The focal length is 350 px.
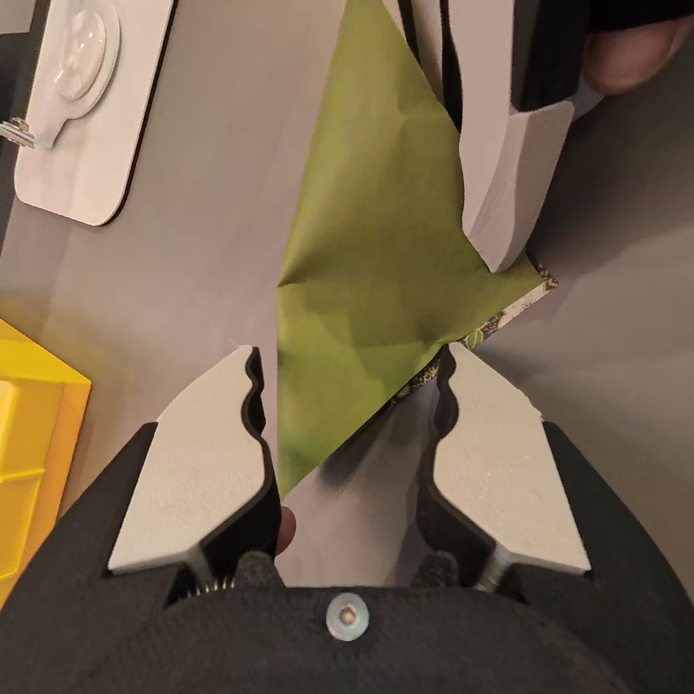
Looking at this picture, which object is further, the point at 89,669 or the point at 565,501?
the point at 565,501

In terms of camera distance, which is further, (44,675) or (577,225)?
(577,225)

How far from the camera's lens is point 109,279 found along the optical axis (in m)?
0.256

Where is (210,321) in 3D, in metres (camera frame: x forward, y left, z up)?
(0.208, 0.080, 0.014)

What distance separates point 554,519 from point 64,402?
28.6 centimetres

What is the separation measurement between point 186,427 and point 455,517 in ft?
0.212

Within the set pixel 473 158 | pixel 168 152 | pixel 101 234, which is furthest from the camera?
pixel 101 234

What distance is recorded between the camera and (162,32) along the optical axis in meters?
0.248

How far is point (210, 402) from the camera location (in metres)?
0.093

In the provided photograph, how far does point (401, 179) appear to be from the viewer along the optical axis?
11.7 centimetres

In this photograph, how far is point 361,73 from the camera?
0.376 feet

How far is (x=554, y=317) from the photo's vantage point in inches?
5.08

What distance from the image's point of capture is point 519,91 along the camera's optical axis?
3.12 inches

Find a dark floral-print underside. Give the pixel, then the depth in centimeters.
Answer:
[427,377], 14.7 centimeters

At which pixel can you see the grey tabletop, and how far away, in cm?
(654, 363), 11.4 cm

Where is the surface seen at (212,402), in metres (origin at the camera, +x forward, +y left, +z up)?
(0.094, 0.036, -0.015)

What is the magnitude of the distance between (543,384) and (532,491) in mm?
71

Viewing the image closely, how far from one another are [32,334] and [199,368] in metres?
0.201

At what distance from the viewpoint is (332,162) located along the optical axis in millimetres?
118
